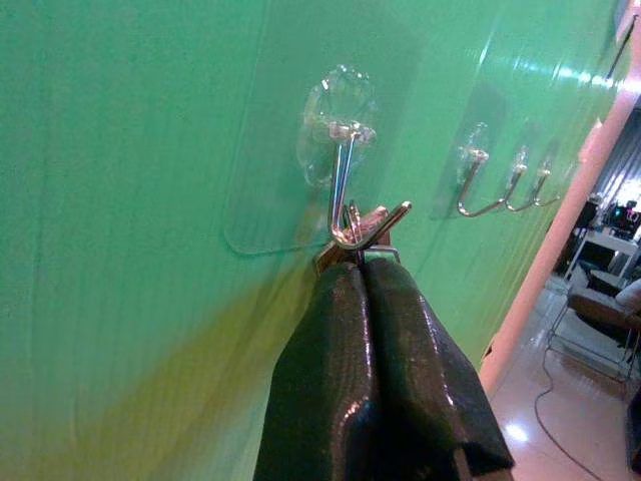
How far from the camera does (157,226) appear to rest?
71mm

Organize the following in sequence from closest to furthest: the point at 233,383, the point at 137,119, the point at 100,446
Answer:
the point at 137,119 < the point at 100,446 < the point at 233,383

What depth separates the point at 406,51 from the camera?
0.330 feet

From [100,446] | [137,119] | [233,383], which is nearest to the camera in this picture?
[137,119]

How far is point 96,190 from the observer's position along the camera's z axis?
0.06 meters

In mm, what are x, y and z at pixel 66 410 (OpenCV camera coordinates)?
(-47, 31, 74)

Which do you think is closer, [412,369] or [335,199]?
[412,369]

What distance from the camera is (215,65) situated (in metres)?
0.07

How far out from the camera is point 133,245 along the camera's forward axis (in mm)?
70

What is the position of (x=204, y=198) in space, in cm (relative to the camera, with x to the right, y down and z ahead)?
(-2.2, -0.8, 7.6)

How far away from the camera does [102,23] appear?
0.05m

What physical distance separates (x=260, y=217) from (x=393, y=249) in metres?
0.04

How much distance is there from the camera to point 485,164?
6.95 inches

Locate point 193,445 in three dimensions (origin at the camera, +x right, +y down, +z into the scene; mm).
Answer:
(-34, 53, 106)

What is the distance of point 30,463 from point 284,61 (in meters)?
0.09

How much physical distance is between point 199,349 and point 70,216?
44 mm

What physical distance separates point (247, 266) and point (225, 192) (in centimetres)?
2.0

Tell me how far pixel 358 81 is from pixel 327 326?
5.7 centimetres

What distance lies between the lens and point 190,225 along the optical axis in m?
0.08

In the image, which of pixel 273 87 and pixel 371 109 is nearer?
pixel 273 87

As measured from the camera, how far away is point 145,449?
93 millimetres

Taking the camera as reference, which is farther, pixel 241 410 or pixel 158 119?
pixel 241 410

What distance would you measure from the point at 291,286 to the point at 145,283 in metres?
0.04
